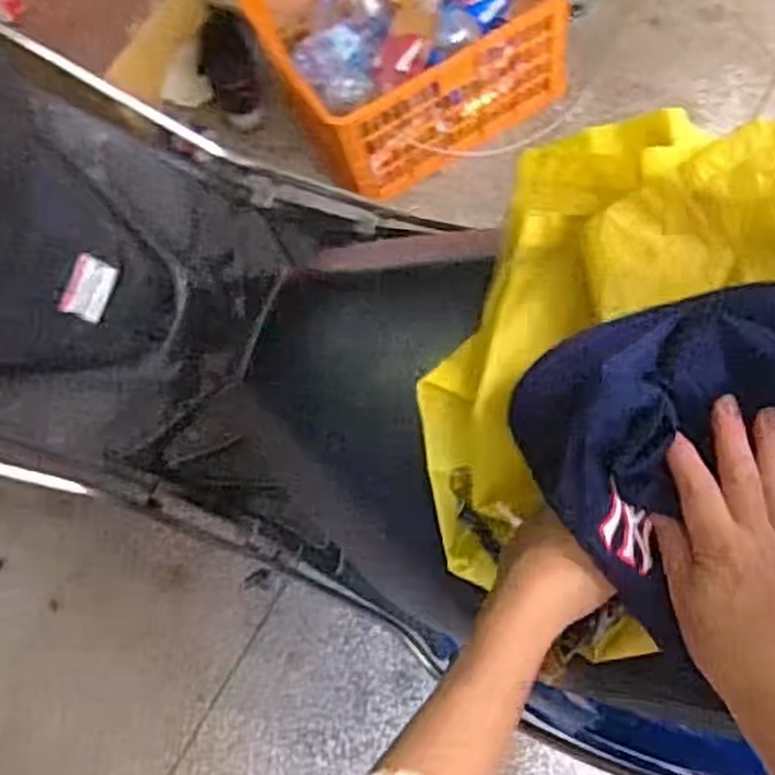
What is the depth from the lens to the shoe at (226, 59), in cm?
154.6
